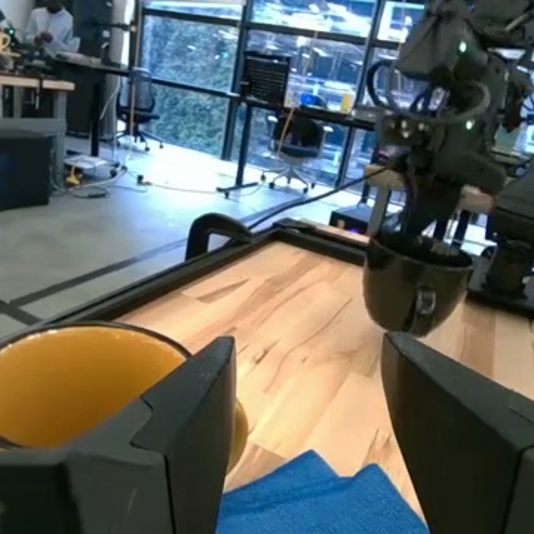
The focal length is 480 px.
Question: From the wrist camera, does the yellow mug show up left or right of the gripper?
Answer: I'd say left.

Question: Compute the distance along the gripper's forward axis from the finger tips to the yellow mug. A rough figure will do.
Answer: Close to 145 mm.

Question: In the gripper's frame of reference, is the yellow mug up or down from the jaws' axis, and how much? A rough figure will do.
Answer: Target offset 106 mm down.

